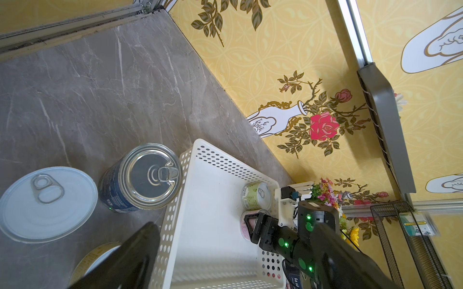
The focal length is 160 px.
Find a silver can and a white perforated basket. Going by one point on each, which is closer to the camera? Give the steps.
Silver can: pixel (140, 183), depth ≈ 21.0 cm
White perforated basket: pixel (206, 256), depth ≈ 36.0 cm
Depths: 21.0 < 36.0
Answer: silver can
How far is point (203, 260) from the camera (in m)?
0.352
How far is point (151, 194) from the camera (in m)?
0.215
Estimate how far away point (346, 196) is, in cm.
83.2
